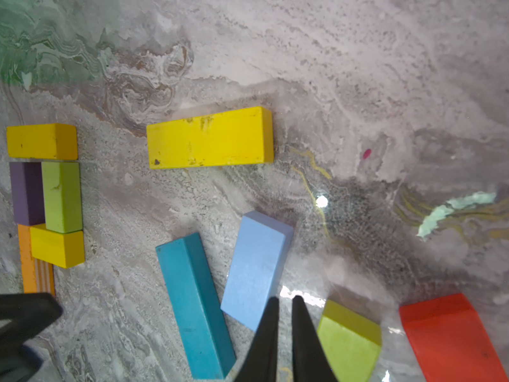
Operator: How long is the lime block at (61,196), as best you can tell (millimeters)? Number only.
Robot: 60
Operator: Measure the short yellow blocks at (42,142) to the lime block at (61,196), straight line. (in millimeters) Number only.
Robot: 51
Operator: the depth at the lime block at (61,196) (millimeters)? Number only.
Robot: 192
